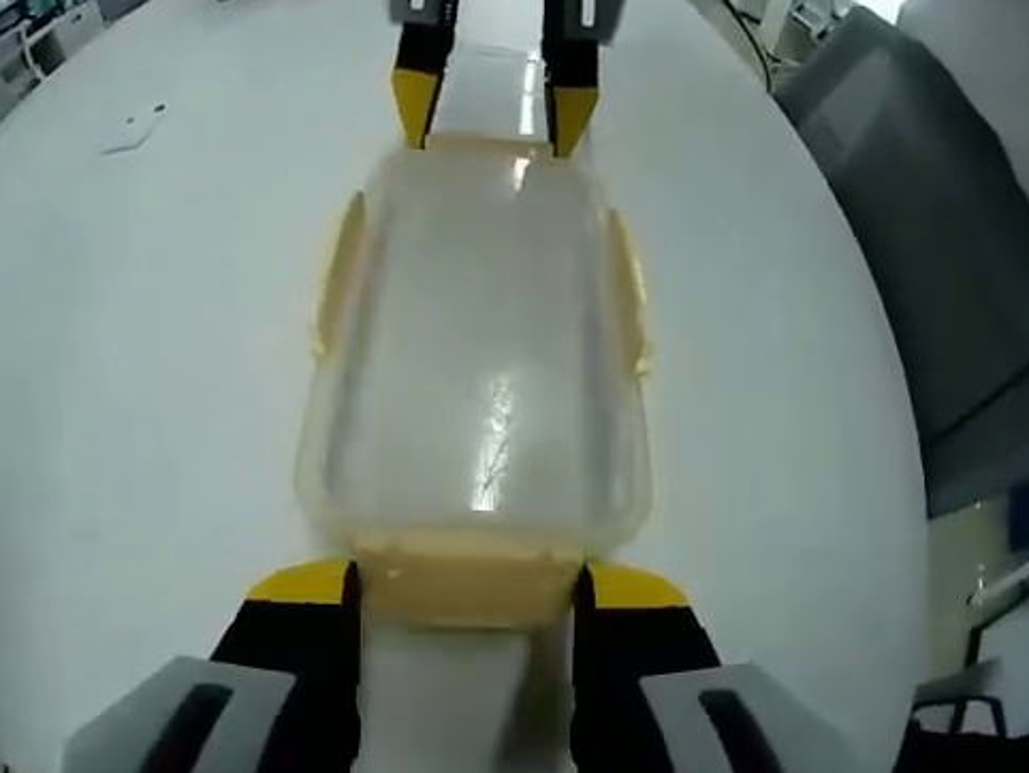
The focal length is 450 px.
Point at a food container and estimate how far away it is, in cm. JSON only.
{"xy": [472, 458], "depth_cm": 14.8}
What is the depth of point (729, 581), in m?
0.142
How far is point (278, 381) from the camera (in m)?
0.177
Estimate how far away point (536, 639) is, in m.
0.134
